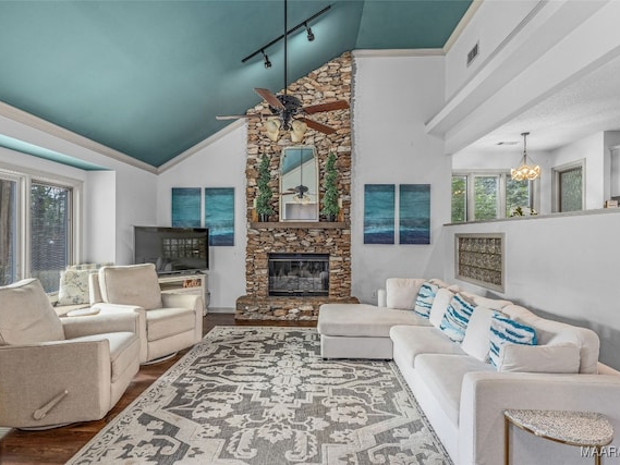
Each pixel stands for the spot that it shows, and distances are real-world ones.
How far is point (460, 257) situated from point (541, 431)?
156 inches

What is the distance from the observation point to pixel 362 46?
5951mm

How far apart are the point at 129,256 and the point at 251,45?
11.3 ft

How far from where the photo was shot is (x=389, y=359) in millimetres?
3831

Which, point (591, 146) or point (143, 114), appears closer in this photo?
point (143, 114)

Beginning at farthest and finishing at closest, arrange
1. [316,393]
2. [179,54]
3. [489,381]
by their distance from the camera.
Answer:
1. [179,54]
2. [316,393]
3. [489,381]

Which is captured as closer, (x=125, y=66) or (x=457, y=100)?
(x=125, y=66)

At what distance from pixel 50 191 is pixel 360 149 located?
450 centimetres

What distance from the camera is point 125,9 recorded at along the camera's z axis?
298cm

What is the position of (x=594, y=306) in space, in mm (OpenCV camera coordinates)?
(1963, 512, 2558)

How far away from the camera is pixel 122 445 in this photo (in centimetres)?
228

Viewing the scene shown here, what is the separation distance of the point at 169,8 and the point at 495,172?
6.39m

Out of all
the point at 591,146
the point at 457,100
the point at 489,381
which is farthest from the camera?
the point at 591,146

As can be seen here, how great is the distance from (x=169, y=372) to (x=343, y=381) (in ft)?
5.49

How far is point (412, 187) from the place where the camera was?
6088 millimetres

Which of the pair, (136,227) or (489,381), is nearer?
(489,381)

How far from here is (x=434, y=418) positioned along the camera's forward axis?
96.5 inches

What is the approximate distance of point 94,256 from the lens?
504 cm

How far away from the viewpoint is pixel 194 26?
3.63 meters

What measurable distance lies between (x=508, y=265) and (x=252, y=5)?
3.82 meters

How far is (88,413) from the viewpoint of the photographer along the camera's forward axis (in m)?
2.49

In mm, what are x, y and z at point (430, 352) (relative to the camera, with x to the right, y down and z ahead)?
(975, 968, 2959)

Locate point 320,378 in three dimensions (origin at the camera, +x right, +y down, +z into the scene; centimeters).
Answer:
(10, 135, 337)
